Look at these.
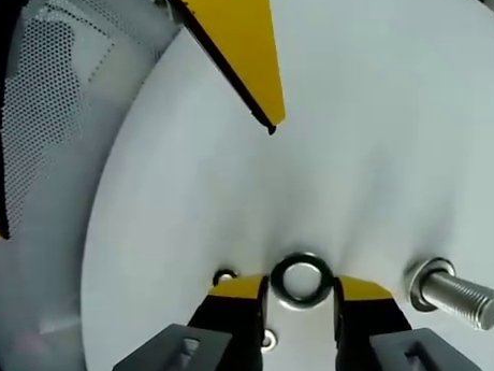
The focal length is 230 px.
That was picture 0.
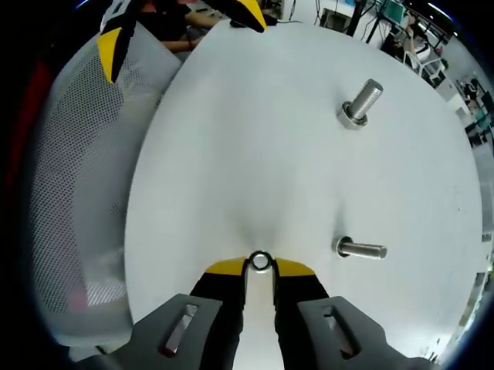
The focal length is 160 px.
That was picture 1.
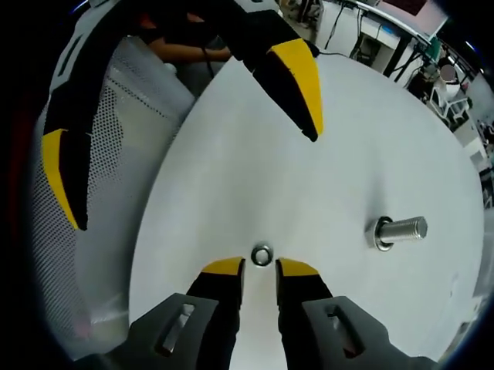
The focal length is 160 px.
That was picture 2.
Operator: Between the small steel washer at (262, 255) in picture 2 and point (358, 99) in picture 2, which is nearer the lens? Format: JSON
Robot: {"estimate": "small steel washer at (262, 255) in picture 2"}
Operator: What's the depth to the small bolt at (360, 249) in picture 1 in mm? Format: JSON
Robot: {"estimate_mm": 93}
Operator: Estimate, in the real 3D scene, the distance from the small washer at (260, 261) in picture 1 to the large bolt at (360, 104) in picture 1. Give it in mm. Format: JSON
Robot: {"estimate_mm": 177}
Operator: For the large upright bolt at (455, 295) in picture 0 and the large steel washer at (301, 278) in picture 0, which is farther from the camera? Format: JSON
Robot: {"estimate": "large steel washer"}
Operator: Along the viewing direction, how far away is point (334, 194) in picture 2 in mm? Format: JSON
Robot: {"estimate_mm": 147}
